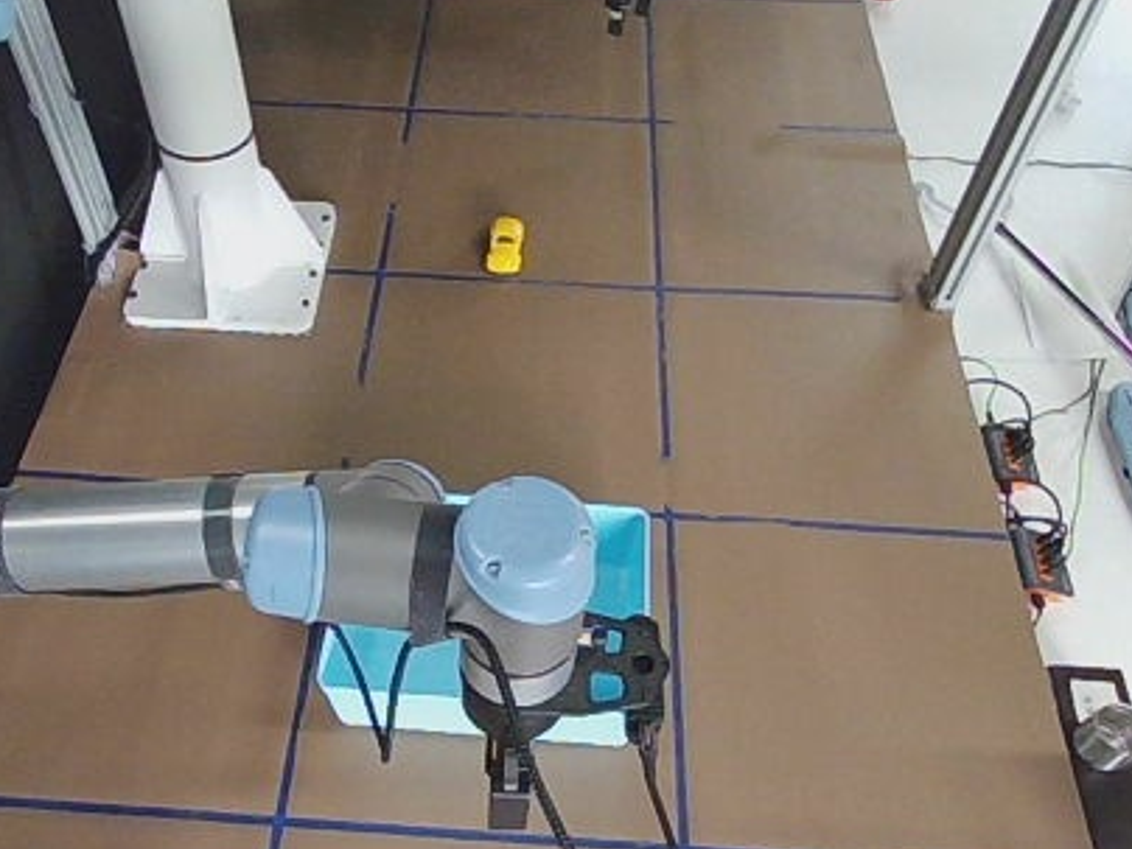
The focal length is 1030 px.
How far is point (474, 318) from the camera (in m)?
1.436
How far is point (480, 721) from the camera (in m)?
0.687
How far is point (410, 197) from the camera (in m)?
1.582
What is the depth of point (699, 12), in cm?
188.5
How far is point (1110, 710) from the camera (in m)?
1.104
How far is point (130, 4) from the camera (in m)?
1.134
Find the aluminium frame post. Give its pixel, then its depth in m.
(1038, 99), 1.174 m
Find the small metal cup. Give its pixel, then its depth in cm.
(1113, 735), 108.8 cm
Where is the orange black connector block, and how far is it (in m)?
(1040, 547), 1.286 m
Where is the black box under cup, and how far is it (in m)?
(1127, 822), 1.060 m
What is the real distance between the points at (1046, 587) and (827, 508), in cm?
29.9
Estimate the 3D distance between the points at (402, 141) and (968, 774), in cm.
122.5
